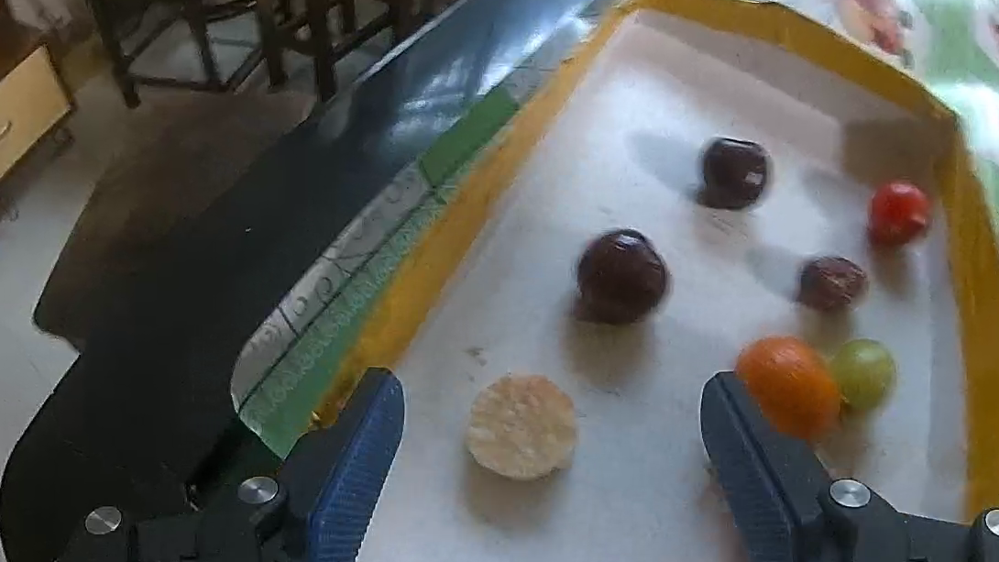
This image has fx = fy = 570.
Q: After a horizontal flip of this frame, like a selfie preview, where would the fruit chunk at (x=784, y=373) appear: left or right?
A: left
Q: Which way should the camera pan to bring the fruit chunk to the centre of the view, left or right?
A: right
